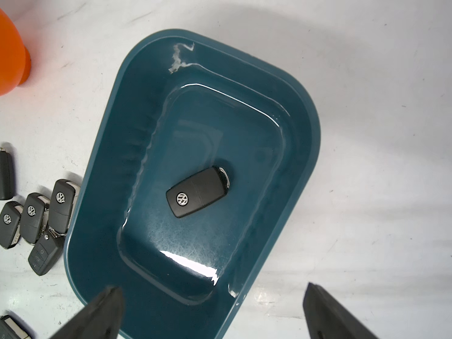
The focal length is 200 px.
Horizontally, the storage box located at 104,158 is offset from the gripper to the left.
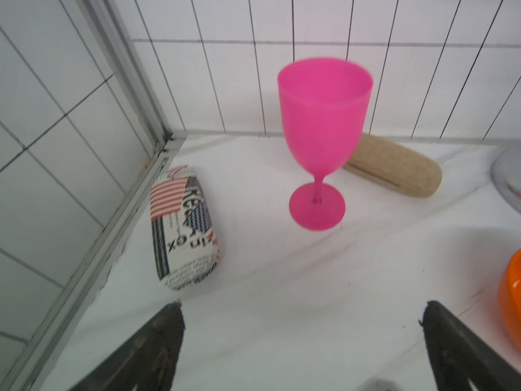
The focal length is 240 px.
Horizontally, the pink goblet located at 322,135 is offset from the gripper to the right.
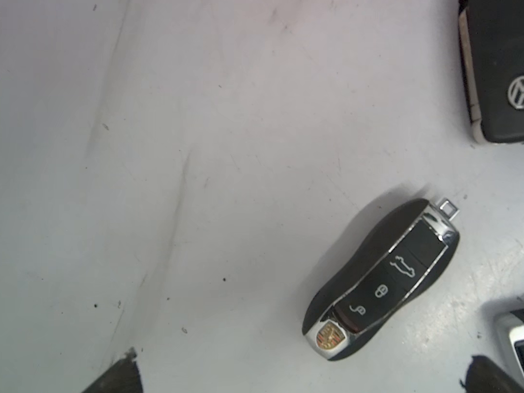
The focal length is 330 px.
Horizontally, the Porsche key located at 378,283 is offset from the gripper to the right.
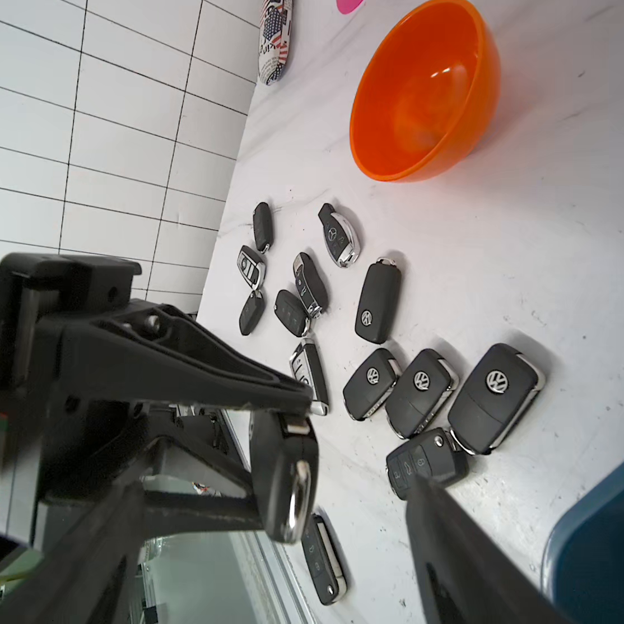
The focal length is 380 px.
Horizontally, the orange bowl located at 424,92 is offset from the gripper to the right.
